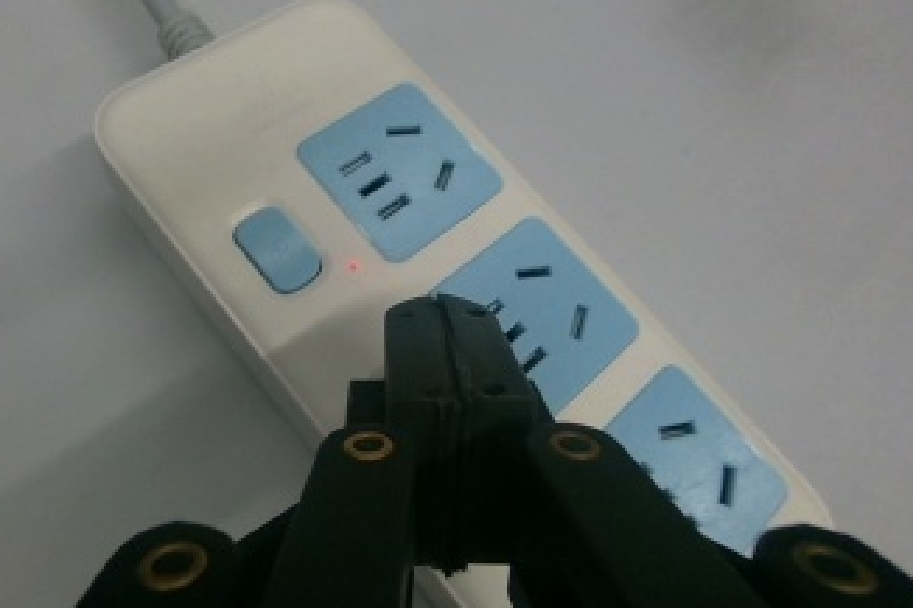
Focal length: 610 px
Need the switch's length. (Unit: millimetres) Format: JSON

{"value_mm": 18}

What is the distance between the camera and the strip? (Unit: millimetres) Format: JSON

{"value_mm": 125}

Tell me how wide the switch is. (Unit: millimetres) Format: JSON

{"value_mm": 12}

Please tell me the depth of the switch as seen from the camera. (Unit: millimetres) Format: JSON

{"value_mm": 121}

